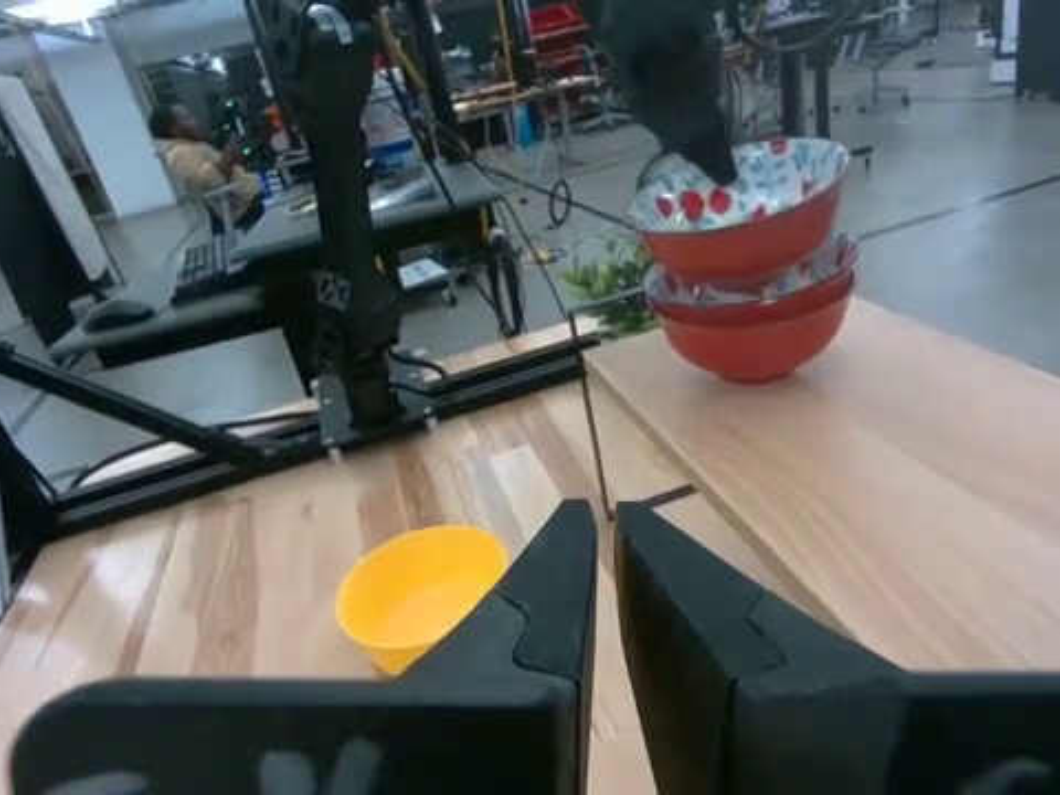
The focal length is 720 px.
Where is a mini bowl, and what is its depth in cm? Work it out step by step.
Location: (747, 354)
Edges: (683, 355), (838, 333)
Apparent size = sqrt((838 - 683)^2 + (355 - 333)^2) = 157 px
Physical size: about 8.6 cm
Distance = focal length * physical size / apparent size = 720 * 8.6 / 157 = 39.4 cm
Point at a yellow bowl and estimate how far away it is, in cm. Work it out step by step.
Location: (420, 581)
Edges: (358, 641), (471, 529)
Apparent size = sqrt((471 - 358)^2 + (641 - 529)^2) = 159 px
Physical size: about 10.7 cm
Distance = focal length * physical size / apparent size = 720 * 10.7 / 159 = 48.5 cm
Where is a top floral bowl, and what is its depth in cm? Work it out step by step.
Location: (734, 230)
Edges: (639, 227), (840, 198)
Apparent size = sqrt((840 - 639)^2 + (227 - 198)^2) = 203 px
Physical size: about 10.8 cm
Distance = focal length * physical size / apparent size = 720 * 10.8 / 203 = 38.3 cm
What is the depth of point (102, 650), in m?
0.554
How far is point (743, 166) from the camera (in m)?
0.432
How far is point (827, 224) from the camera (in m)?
0.368
